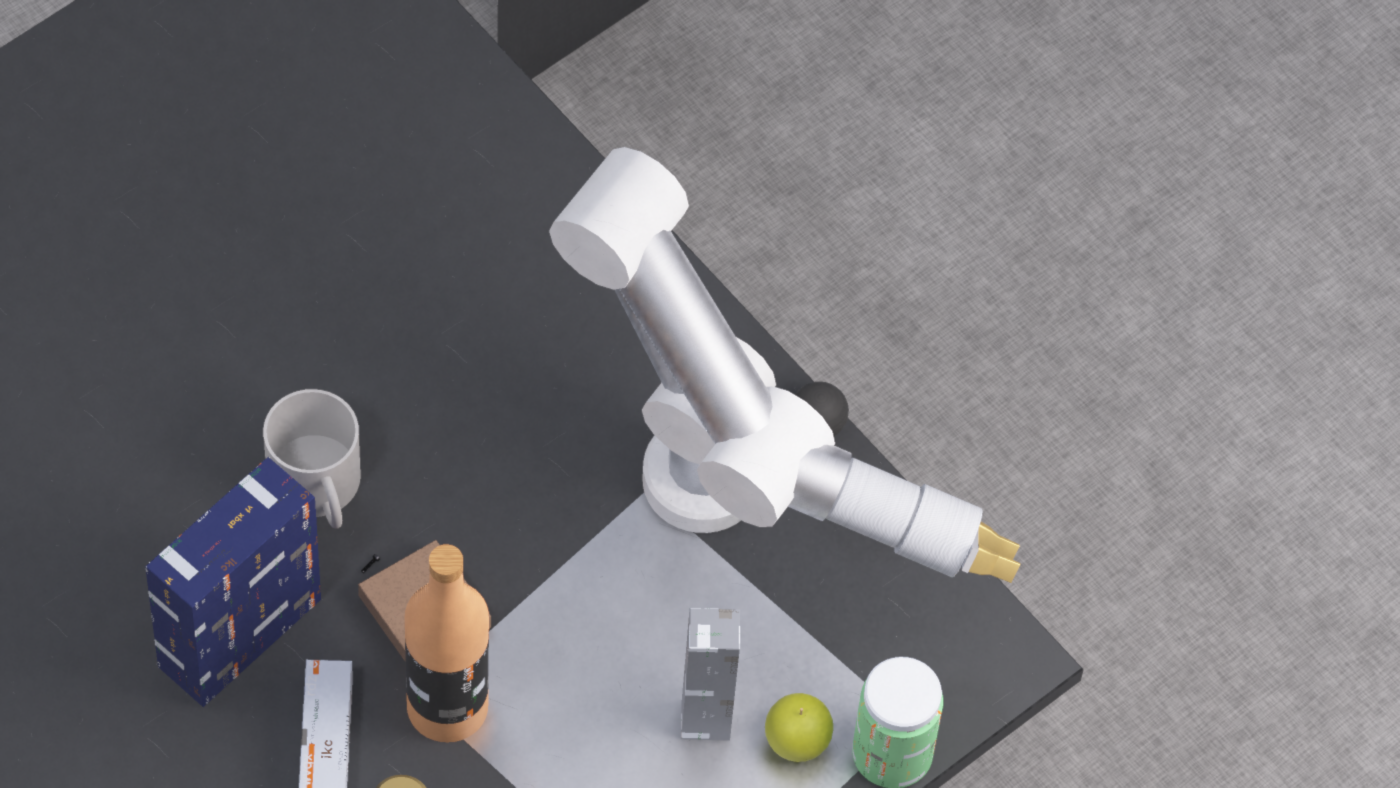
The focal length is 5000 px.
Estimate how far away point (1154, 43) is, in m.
5.87
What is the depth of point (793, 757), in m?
4.63
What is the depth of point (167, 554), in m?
4.50
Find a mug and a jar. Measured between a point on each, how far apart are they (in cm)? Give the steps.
Mug: at (316, 447), depth ≈ 479.3 cm
Jar: at (897, 722), depth ≈ 452.9 cm
Offset across the image ≈ 60.0 cm
Depth offset = 479.3 − 452.9 = 26.4 cm
Total distance = √(offset across the image² + depth offset²) = √(60.0² + 26.4²) = 65.6 cm
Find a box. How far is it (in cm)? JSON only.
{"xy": [234, 581], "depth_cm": 451.5}
